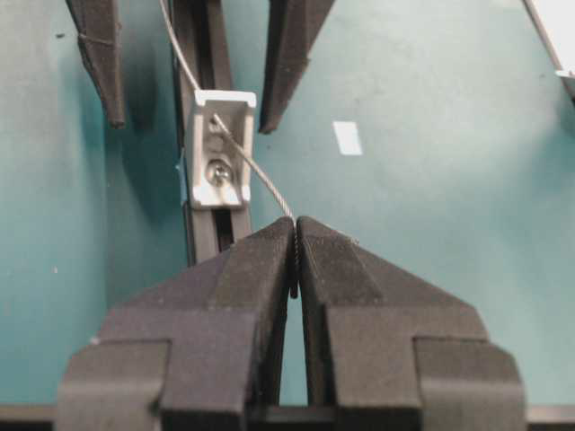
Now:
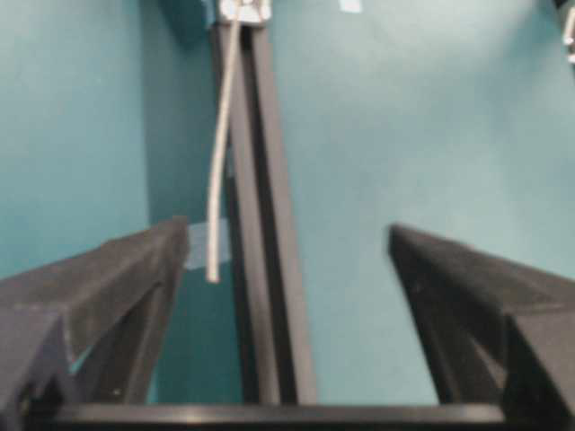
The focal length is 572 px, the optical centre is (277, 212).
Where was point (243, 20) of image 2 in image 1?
[219, 203]
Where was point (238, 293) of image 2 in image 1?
out of view
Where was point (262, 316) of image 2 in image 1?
out of view
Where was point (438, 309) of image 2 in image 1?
on the gripper
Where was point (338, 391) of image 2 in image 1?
out of view
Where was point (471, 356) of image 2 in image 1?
on the gripper
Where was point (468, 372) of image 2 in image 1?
on the gripper
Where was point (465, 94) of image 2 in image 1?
[488, 243]
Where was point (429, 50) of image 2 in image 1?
[441, 193]
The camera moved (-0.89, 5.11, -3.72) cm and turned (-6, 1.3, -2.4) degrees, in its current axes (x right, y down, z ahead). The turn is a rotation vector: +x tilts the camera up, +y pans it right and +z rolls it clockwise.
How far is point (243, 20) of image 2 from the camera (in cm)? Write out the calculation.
Same point in image 1: (219, 203)
Lens distortion: small
Without the rotation = (219, 203) rotated by (6, -1.3, 2.4) degrees = (207, 140)
Disparity in y = 140 - 20 = 120 px
Pixels from centre = 140 - 212 = -72 px
Depth = (focal length × move down - pixels from centre × move ahead) / disparity = (572 × 5.11 - (-72) × (-3.72)) / 120 = (2922.92 - 267.84) / 120 = 2655.08 / 120 = 22.1 cm
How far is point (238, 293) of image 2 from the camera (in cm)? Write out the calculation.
Same point in image 1: out of view, so can't triangulate
Depth ≈ 20.0 cm
